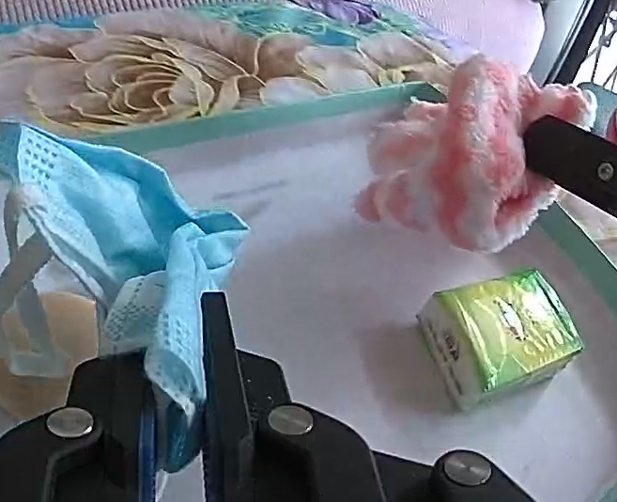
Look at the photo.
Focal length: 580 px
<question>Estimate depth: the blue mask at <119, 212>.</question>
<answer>roughly 130mm</answer>
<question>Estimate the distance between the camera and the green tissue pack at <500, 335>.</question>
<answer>roughly 221mm</answer>
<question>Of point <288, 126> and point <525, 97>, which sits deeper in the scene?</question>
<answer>point <288, 126></answer>
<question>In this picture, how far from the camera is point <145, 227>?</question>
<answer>roughly 136mm</answer>
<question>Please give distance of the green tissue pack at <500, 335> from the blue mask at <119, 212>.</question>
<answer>roughly 158mm</answer>
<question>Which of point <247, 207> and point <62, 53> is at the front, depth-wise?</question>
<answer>point <247, 207></answer>
